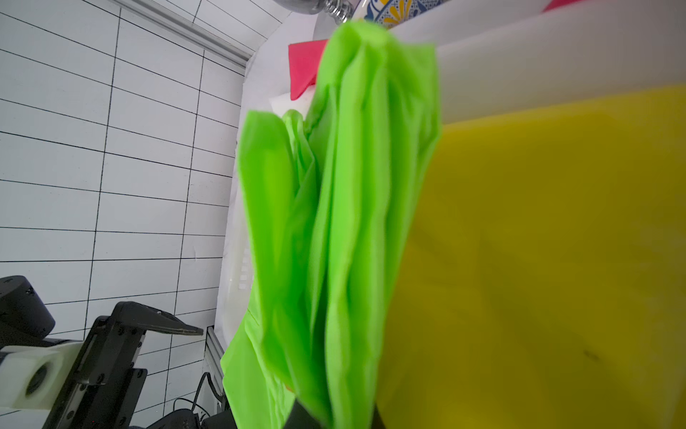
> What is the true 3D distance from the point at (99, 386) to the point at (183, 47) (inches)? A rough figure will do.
27 in
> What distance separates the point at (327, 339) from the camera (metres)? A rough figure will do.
0.06 m
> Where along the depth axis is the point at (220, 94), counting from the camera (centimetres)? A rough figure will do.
67 cm
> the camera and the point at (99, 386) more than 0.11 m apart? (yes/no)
yes
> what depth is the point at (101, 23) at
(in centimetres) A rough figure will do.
51 cm
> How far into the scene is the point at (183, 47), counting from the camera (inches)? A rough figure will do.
24 in
